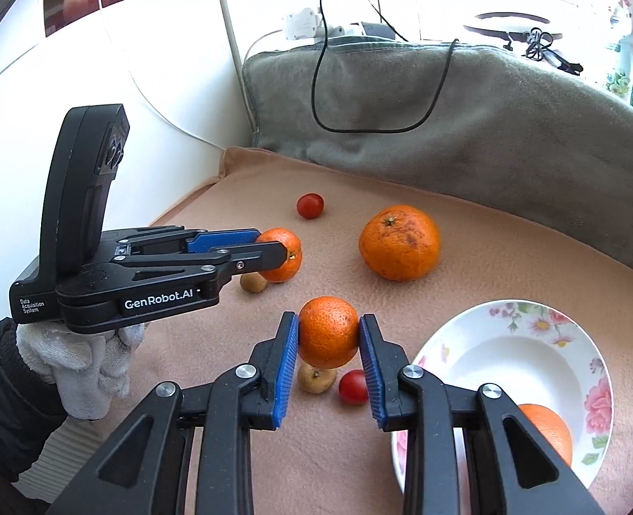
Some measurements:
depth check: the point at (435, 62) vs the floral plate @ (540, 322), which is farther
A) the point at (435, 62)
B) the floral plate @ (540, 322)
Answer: A)
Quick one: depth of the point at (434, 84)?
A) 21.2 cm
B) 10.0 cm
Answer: A)
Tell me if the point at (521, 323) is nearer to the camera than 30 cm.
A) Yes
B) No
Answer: A)
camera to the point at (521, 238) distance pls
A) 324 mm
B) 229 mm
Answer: B)
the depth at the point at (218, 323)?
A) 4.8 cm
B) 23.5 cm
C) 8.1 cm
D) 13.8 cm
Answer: B)
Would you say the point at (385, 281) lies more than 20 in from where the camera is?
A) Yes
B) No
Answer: B)
